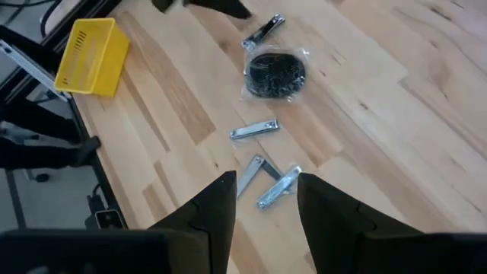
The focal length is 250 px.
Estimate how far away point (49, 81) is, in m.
0.522
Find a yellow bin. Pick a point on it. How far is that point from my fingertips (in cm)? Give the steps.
Where the fingertips would meet: pixel (267, 180), depth ≈ 10.9 cm
Yellow bin: pixel (102, 57), depth ≈ 45.6 cm
Forward = object depth - fingertip depth = 45.6 - 10.9 = 34.7 cm
Right of the fingertips ≈ -27.5 cm
Down from the fingertips ≈ -16.9 cm
Distance = sqrt(forward^2 + right^2 + down^2) = sqrt(34.7^2 + (-27.5)^2 + (-16.9)^2) = 47.4 cm
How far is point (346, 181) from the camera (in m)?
0.326
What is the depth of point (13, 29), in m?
0.550
